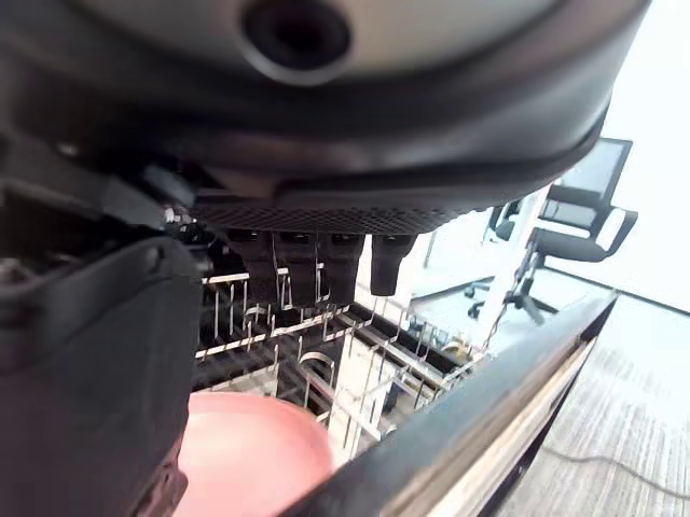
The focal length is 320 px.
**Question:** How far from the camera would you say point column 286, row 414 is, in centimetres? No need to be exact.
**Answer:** 27 cm

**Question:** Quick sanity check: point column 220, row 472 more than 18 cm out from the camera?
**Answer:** yes

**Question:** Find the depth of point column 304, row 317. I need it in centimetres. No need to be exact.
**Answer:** 49 cm

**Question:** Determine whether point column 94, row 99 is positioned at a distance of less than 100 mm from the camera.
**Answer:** yes

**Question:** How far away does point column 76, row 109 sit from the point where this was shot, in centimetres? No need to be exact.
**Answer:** 5 cm

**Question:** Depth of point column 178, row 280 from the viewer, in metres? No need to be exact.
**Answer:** 0.07 m

